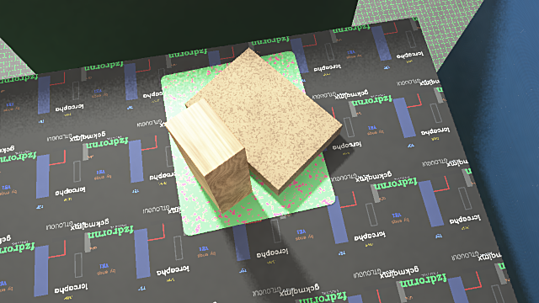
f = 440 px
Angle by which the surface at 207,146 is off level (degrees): 0°
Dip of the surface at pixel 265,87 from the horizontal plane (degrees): 0°
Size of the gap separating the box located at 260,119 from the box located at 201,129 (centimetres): 1.2 centimetres
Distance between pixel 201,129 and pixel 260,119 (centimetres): 21.7 centimetres
